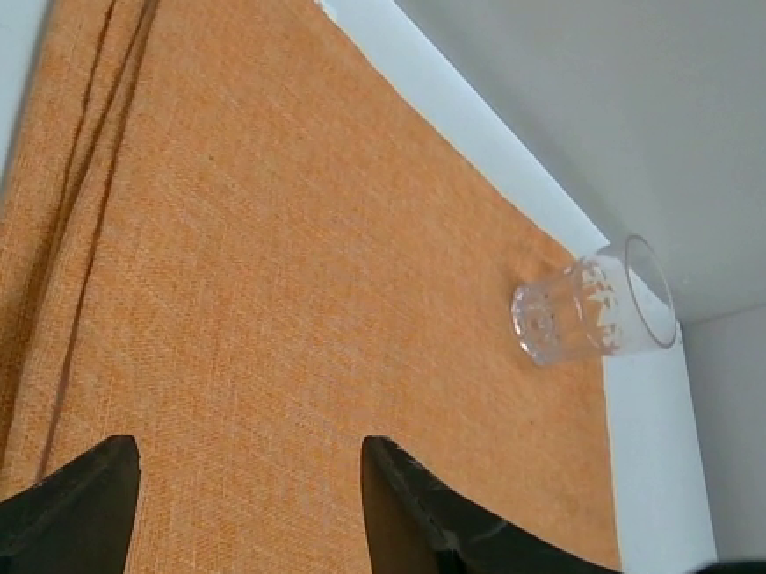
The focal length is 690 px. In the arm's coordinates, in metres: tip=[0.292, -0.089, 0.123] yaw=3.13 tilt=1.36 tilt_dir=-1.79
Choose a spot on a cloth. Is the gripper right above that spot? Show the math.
Cloth: pixel (252, 272)
Spot straight below the gripper: (27, 523)
Error right in the image: about 0.089 m
Error up in the image: about 0.127 m
Image right, in the arm's axes = (cos(yaw), sin(yaw)) = (cos(3.13), sin(3.13)) = (-1.000, 0.012)
Image up, in the arm's axes = (-sin(yaw), cos(yaw)) = (-0.012, -1.000)
Move = error right * image right + error up * image up = 0.089 * (-1.000, 0.012) + 0.127 * (-0.012, -1.000) = (-0.091, -0.126) m
Target = tip + move = (0.292, -0.089) + (-0.091, -0.126) = (0.201, -0.215) m
Length of the move = sqrt((-0.091)^2 + (-0.126)^2) = 0.155 m
Lined up (within 0.02 m)? 0.155 >= 0.02, so no
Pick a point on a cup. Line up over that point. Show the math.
Cup: pixel (607, 304)
Spot straight below the gripper: (27, 523)
Error right in the image: about 0.355 m
Error up in the image: about 0.179 m
Image right, in the arm's axes = (cos(yaw), sin(yaw)) = (cos(3.13), sin(3.13)) = (-1.000, 0.012)
Image up, in the arm's axes = (-sin(yaw), cos(yaw)) = (-0.012, -1.000)
Move = error right * image right + error up * image up = 0.355 * (-1.000, 0.012) + 0.179 * (-0.012, -1.000) = (-0.357, -0.175) m
Target = tip + move = (0.292, -0.089) + (-0.357, -0.175) = (-0.065, -0.264) m
Length of the move = sqrt((-0.357)^2 + (-0.175)^2) = 0.398 m
Lined up before moving (within 0.02 m)? 0.398 >= 0.02, so no
